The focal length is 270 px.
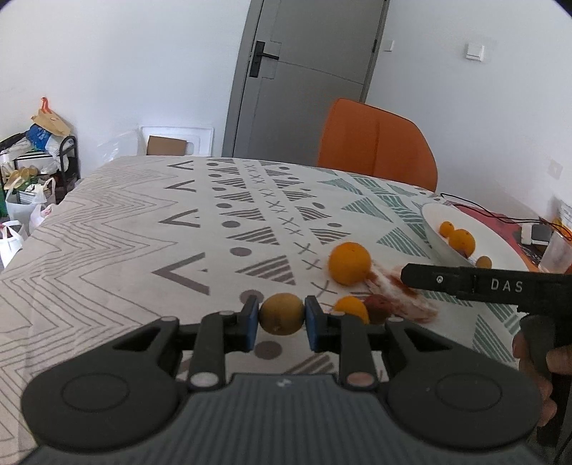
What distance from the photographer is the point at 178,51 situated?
1.149 m

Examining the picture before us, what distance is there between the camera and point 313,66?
1.393 metres

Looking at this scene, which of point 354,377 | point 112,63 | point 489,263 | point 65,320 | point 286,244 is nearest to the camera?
point 354,377

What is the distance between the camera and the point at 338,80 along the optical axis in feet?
4.851

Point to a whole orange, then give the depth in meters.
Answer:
(349, 263), 0.218 meters

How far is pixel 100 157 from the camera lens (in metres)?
1.250

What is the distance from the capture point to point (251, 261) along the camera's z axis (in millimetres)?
223

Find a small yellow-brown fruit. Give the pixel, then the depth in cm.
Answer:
[282,314], 13.0 cm

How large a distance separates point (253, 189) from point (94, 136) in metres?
1.556

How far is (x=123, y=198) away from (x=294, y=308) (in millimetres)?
255

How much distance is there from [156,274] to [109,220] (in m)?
0.103

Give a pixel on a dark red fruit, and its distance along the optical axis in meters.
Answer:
(379, 308), 0.190 meters

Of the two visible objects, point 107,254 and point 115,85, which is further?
point 115,85

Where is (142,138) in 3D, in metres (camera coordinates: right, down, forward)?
(-0.829, -0.587, 1.321)

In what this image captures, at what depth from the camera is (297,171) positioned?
45.4 cm

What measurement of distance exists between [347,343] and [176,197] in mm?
276

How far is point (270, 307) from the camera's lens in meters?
0.132

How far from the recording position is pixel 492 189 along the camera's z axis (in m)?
0.787

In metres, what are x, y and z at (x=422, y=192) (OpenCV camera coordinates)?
(0.326, -0.109, 0.557)

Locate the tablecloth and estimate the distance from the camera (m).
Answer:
(107, 250), 0.193 m

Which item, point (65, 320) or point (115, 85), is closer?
point (65, 320)
